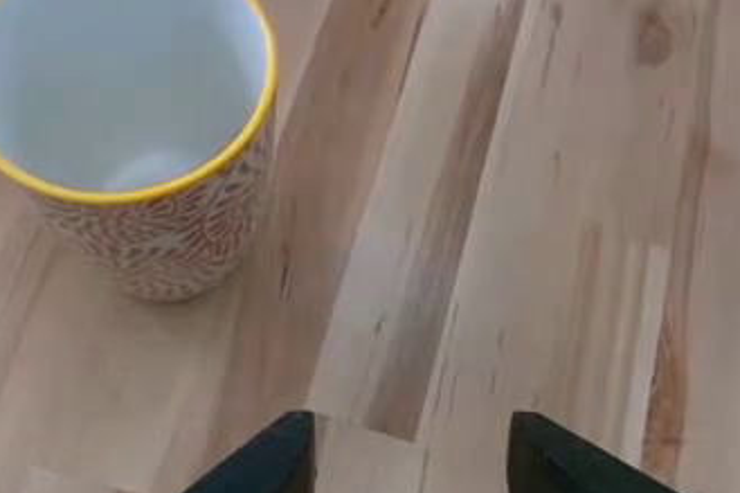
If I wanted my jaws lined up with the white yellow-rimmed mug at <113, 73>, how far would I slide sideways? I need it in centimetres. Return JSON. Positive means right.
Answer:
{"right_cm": -9.3}
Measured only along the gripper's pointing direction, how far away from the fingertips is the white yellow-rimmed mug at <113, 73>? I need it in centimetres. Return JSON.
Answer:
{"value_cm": 16.4}
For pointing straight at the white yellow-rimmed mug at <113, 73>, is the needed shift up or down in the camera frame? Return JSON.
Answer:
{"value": "up"}
